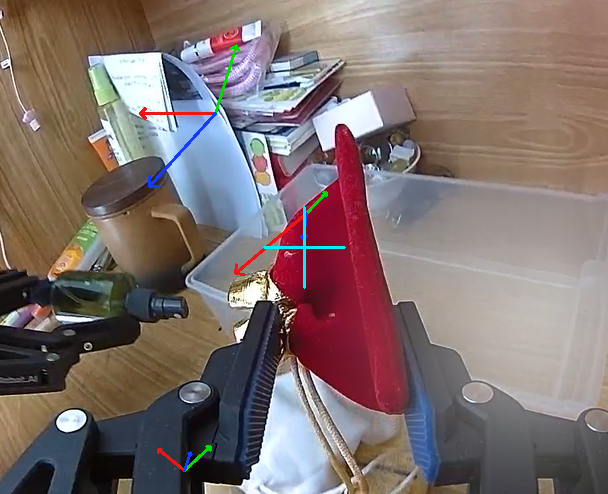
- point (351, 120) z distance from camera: 356 millimetres
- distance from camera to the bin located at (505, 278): 292 millimetres
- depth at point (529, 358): 235 millimetres
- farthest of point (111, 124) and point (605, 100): point (111, 124)
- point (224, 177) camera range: 414 millimetres
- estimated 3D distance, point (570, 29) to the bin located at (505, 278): 217 millimetres
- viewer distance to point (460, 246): 319 millimetres
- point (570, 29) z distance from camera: 256 millimetres
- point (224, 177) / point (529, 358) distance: 323 millimetres
